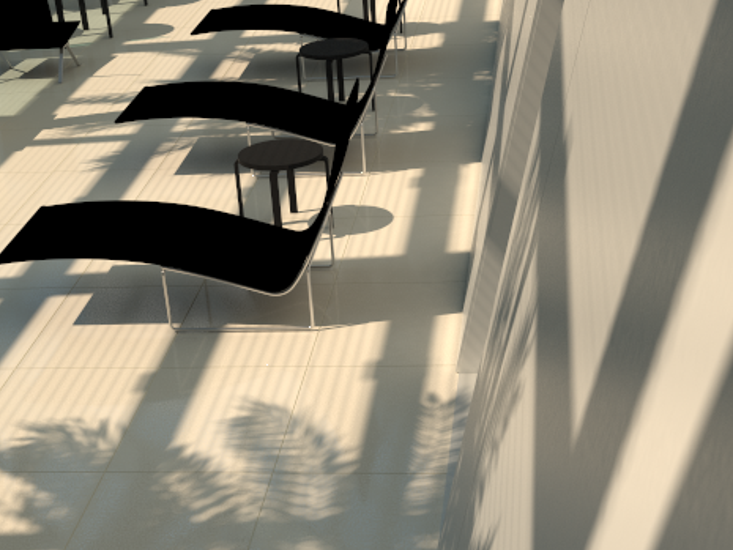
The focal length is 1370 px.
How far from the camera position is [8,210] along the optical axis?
1015 centimetres

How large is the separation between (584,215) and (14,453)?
4768 mm

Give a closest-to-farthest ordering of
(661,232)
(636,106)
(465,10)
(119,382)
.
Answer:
(661,232) < (636,106) < (119,382) < (465,10)

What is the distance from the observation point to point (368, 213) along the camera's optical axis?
9.62 meters

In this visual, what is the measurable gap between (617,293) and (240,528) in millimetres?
4269

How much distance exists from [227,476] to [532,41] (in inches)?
95.3

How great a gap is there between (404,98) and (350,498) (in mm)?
6446

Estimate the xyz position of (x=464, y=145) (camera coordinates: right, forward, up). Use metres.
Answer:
(0.74, 10.86, 0.94)

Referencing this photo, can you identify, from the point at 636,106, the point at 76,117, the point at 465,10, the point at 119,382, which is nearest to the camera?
the point at 636,106

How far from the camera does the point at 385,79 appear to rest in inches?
501

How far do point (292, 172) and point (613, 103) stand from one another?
7.14 m

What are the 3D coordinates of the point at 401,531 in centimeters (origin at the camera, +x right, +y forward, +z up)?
(15, 590, -110)

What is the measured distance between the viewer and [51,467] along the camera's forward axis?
21.7ft

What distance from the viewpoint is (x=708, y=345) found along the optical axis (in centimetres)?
130

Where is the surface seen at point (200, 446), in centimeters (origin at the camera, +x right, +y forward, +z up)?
(-81, 672, -83)

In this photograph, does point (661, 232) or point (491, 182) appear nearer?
point (661, 232)

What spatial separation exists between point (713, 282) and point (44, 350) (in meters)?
6.90

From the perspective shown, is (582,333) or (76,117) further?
(76,117)

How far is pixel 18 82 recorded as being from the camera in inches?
530

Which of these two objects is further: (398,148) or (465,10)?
(465,10)

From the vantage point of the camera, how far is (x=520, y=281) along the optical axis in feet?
12.8

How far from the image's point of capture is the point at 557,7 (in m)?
6.56

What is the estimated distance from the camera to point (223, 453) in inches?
262
